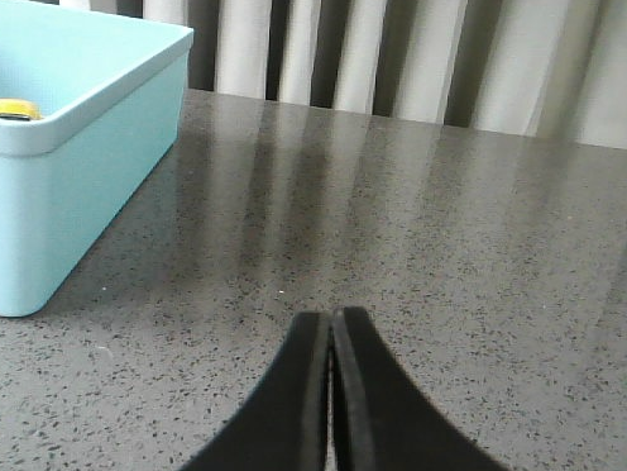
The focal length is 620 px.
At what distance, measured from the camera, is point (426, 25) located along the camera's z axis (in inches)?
28.70

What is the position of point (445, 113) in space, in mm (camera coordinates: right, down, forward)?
(171, -157, 785)

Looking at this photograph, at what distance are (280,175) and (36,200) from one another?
277 mm

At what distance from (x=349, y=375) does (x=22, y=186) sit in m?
0.234

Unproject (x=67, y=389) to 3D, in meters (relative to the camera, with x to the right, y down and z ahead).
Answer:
(-0.107, 0.066, 0.284)

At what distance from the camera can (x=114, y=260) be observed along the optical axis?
38.3 centimetres

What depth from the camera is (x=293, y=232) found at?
0.449m

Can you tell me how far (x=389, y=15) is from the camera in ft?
2.404

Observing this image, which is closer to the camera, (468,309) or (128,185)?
(468,309)

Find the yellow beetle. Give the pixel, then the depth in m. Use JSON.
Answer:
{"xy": [12, 108], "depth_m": 0.468}

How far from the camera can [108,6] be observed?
0.728 metres

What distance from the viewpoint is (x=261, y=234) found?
43.9cm

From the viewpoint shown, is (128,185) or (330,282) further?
(128,185)

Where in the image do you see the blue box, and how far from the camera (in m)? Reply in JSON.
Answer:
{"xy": [56, 186], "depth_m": 0.298}

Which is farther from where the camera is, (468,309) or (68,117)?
(468,309)

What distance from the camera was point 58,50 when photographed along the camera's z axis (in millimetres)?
552

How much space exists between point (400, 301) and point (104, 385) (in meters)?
0.175

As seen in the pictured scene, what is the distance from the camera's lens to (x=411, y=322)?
1.191ft

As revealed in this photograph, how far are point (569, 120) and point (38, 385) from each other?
707 millimetres
